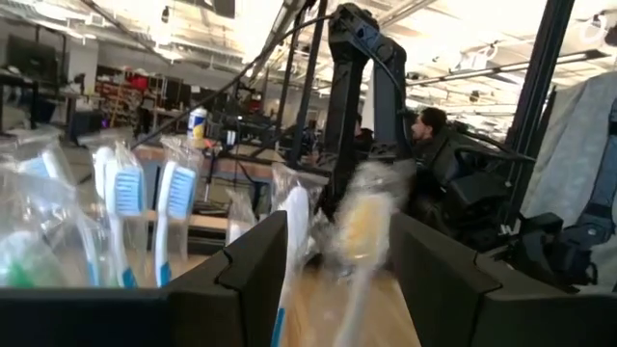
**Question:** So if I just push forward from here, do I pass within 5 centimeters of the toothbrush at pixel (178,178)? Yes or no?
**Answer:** No.

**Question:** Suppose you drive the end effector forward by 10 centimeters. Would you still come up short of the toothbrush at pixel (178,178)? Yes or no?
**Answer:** No.

